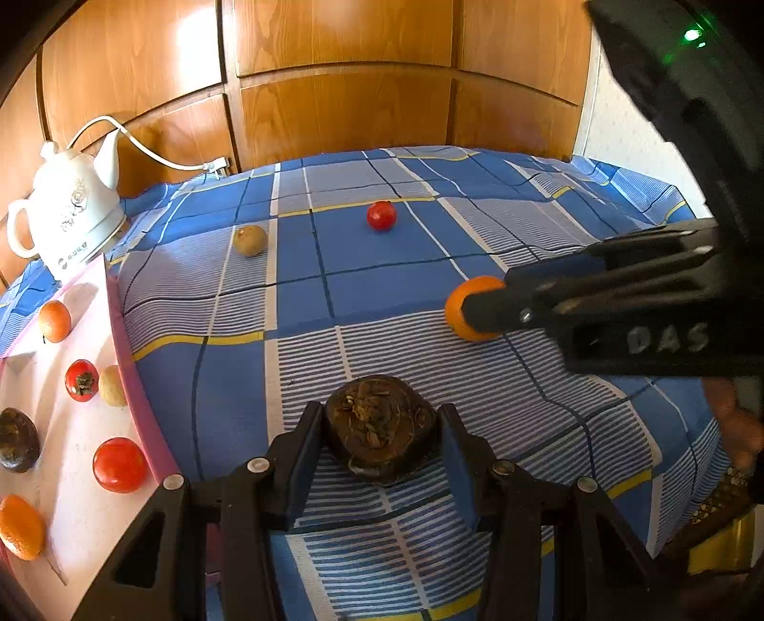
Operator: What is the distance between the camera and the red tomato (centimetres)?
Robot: 23.0 centimeters
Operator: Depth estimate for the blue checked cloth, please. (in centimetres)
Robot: 18.3 centimeters
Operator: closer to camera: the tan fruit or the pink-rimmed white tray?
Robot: the pink-rimmed white tray
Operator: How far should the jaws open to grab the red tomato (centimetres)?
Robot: 2.6 centimeters
